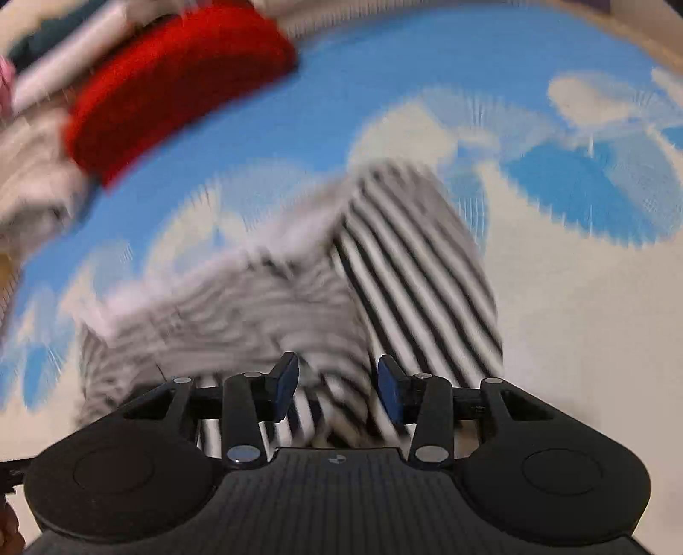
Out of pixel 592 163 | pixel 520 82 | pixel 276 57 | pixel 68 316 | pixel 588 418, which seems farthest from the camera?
pixel 276 57

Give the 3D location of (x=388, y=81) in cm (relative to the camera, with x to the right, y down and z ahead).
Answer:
(7.9, -34.1, 44.6)

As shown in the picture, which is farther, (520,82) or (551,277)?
(520,82)

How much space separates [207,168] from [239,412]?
517mm

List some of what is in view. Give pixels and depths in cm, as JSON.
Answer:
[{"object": "red folded cloth", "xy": [179, 81], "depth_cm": 49.3}, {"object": "sheet", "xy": [576, 320], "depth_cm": 19.1}]

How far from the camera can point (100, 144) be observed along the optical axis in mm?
532

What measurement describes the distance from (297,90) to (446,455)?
2.123ft

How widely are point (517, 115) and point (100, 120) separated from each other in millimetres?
781

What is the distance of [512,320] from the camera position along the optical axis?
0.211 meters

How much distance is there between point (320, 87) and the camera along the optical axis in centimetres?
51.3

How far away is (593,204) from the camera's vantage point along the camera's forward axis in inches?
8.92

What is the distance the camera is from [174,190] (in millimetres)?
495

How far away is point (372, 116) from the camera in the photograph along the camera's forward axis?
0.401 m

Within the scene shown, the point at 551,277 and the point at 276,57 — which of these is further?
the point at 276,57

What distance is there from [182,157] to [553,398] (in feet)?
2.279

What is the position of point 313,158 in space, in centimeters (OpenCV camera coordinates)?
(-3.4, -16.8, 39.0)

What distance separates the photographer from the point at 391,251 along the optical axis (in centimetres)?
27.0

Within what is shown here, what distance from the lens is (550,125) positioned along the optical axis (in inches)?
11.47
